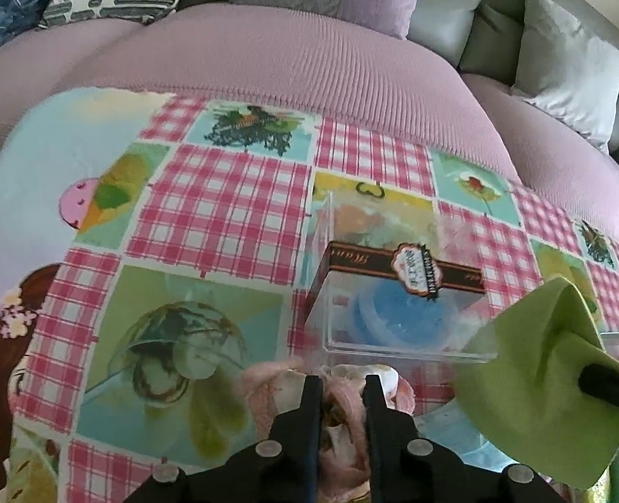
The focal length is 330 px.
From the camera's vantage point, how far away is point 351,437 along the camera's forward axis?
0.093m

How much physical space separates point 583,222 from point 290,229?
0.454 metres

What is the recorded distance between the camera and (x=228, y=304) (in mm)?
202

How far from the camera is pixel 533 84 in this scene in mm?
631

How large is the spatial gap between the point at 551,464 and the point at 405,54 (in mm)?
696

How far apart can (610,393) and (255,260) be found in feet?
0.786

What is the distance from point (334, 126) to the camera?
33.6 centimetres

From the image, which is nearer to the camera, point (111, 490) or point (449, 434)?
point (111, 490)

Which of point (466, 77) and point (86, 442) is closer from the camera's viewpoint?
point (86, 442)

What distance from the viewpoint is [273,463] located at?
66mm

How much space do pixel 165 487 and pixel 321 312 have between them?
10.6 cm

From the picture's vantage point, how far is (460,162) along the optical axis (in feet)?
1.164

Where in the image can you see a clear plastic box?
(402,308)

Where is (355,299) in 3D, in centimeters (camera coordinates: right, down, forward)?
(2.1, 2.2, 15.1)

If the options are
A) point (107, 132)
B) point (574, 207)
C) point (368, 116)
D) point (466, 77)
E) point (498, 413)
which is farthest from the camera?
point (466, 77)

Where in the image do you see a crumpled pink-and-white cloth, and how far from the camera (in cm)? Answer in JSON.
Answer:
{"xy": [270, 389], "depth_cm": 13.1}

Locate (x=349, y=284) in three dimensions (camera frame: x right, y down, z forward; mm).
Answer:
(19, 15, 154)

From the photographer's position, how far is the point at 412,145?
35.0cm

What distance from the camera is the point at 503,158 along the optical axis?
0.448 m
